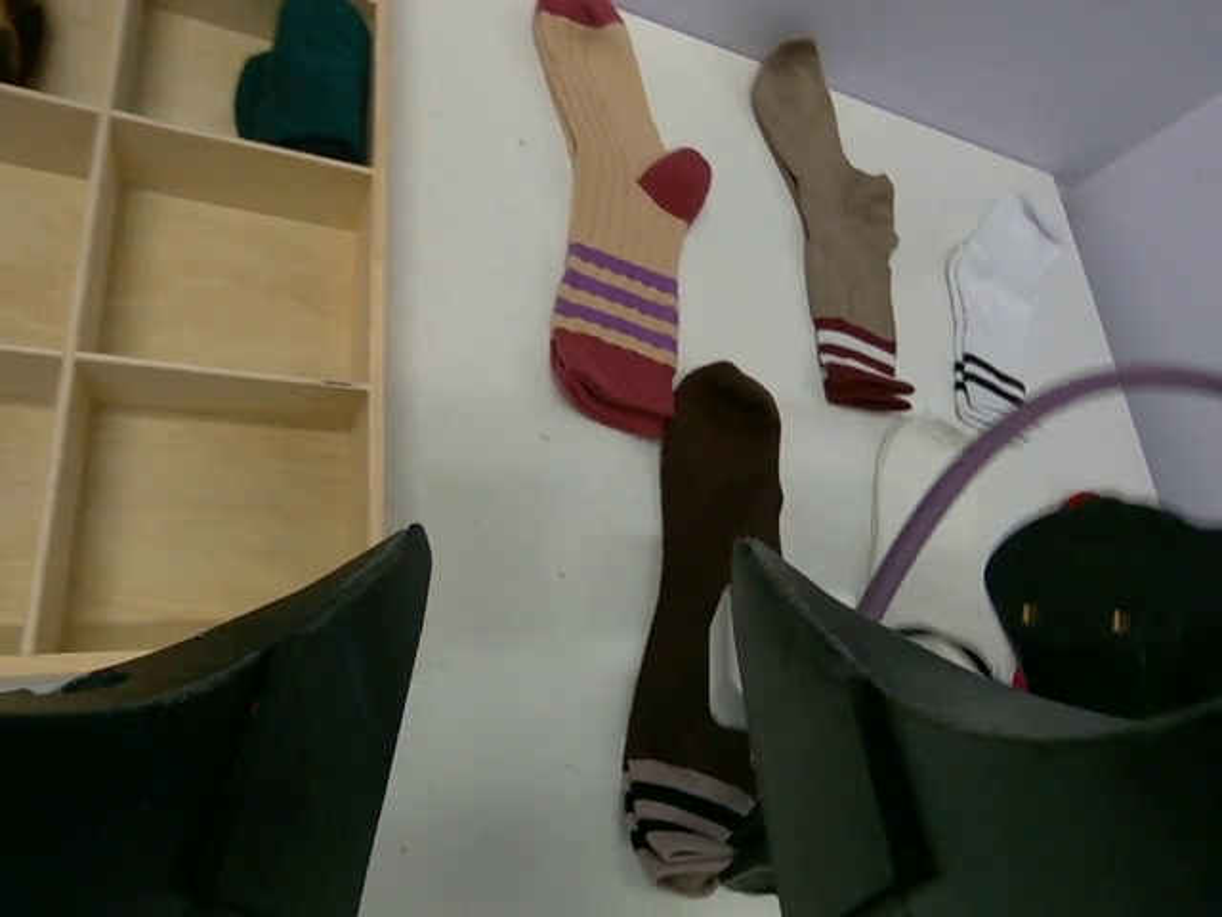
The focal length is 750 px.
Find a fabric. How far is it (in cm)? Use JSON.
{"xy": [302, 90], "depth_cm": 34.5}
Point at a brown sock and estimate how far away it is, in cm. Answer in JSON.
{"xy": [846, 205], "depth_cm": 57.6}
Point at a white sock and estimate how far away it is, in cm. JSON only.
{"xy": [999, 268], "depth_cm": 65.4}
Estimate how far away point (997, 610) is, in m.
0.210
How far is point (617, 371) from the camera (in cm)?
42.4
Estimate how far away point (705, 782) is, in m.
0.377
